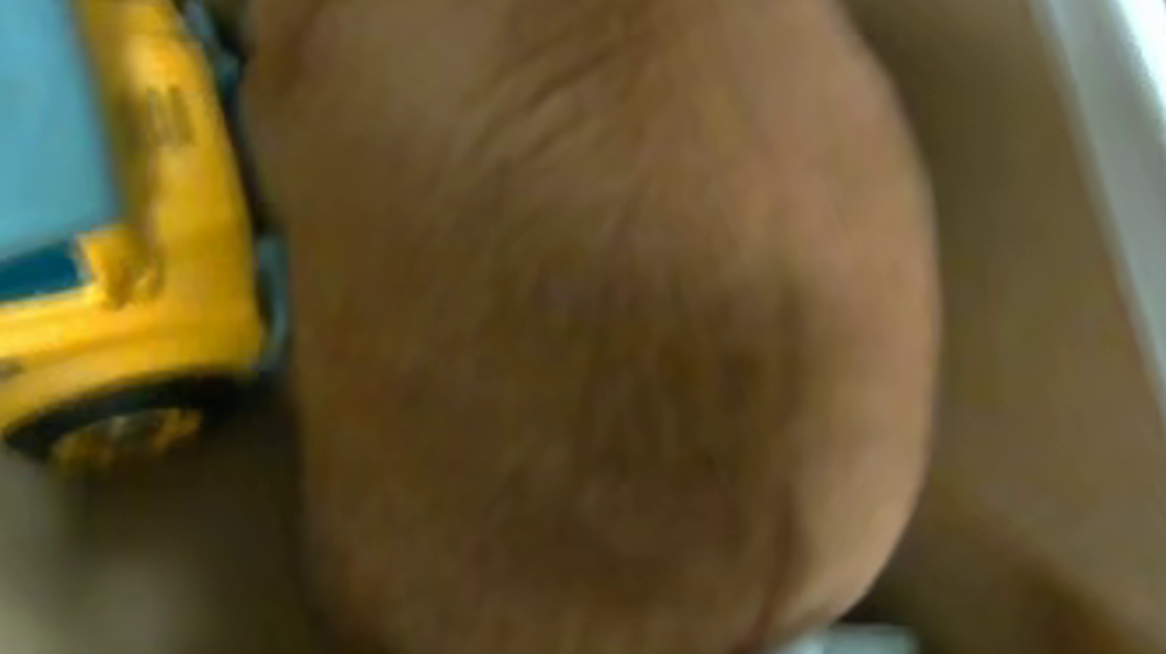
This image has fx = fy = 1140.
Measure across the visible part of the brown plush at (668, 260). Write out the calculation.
Real size ≈ 6.9 cm
Edge pixels: (297, 315), (928, 223)
Apparent size = sqrt((928 - 297)^2 + (315 - 223)^2) = 638 px
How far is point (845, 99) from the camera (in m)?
0.12
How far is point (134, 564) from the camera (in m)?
0.18
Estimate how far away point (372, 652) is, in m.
0.14
